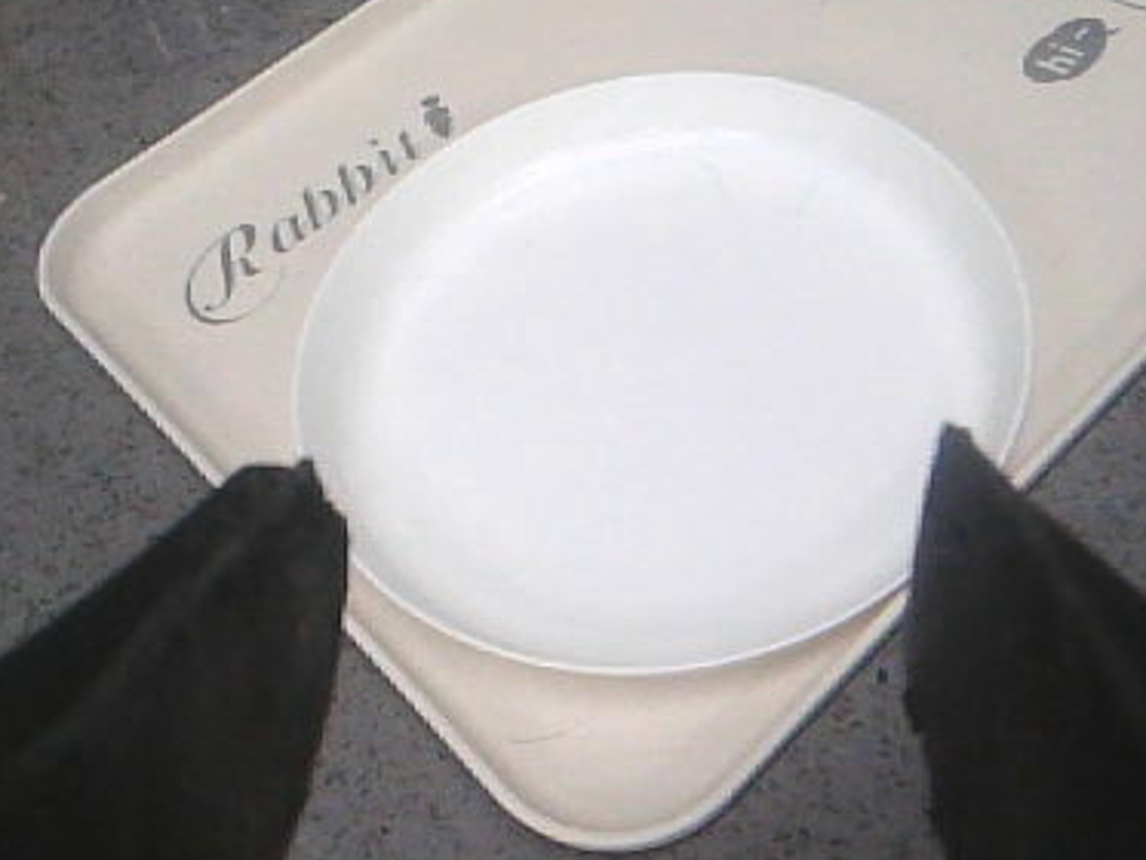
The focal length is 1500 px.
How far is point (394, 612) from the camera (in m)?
0.353
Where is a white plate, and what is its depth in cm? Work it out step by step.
Position in the image: (640, 357)
Endpoints: (299, 373), (1027, 373)
Size in pixels = 1027 - 299 = 728 px
Actual size ≈ 18.1 cm
Depth = focal length * actual size / size in pixels = 1500 * 18.1 / 728 = 37.3 cm
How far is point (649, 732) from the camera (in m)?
0.327
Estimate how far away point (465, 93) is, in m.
0.473
